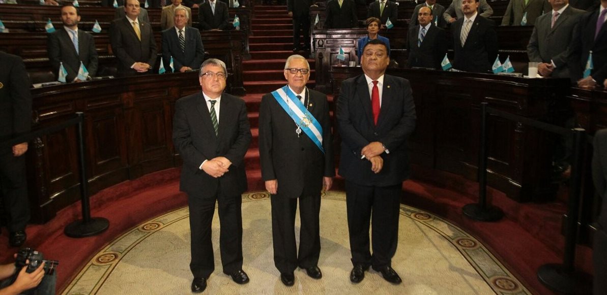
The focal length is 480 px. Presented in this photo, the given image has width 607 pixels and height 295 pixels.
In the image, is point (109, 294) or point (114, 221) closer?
point (109, 294)

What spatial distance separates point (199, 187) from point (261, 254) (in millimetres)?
877

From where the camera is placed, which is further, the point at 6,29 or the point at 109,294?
the point at 6,29

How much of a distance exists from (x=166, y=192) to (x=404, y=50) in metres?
4.01

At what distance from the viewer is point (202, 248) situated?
9.37 feet

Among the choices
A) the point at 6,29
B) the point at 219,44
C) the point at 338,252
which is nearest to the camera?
the point at 338,252

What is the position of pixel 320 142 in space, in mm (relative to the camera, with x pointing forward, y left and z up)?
(2809, -98, 30)

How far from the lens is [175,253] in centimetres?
341

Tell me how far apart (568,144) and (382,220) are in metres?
1.56

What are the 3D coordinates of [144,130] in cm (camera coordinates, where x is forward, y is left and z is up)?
(461, 153, 17)

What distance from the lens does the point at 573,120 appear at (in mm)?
3438

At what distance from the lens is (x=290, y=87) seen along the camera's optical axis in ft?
8.99

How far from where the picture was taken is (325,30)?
22.6 ft

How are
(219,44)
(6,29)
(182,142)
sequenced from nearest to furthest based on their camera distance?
(182,142) → (6,29) → (219,44)

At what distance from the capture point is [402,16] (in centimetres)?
860

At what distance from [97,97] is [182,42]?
1.50 metres

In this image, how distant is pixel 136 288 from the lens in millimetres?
2918

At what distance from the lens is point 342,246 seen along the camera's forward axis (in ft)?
11.5

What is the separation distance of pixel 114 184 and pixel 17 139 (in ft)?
5.13

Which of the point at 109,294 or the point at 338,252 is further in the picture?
the point at 338,252

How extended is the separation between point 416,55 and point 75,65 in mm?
3369

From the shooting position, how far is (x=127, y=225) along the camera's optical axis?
12.6 ft

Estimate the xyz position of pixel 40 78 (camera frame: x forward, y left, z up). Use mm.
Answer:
(4918, 2701, 711)
